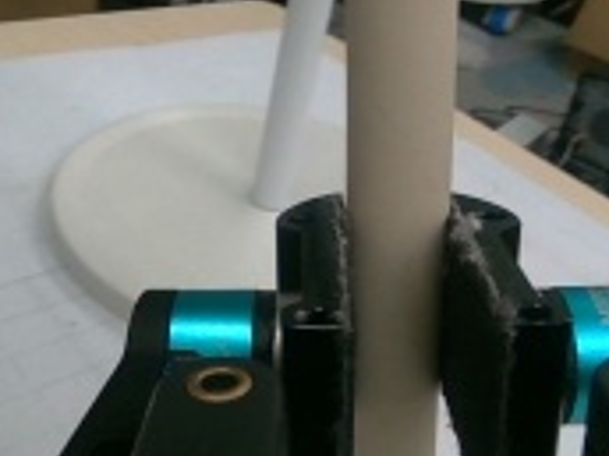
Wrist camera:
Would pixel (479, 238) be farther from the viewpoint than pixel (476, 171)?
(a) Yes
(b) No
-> b
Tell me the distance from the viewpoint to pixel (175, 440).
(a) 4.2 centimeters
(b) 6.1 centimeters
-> b
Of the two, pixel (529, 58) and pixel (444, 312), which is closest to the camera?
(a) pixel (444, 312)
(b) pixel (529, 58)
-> a
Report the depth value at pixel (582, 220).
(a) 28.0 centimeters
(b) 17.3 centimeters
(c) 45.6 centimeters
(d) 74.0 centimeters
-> c
